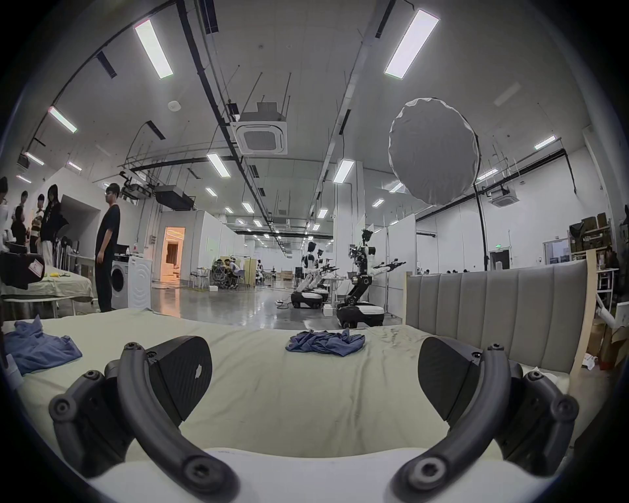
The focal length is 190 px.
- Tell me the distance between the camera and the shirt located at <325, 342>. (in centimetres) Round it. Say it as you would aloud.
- Seventy-six centimetres
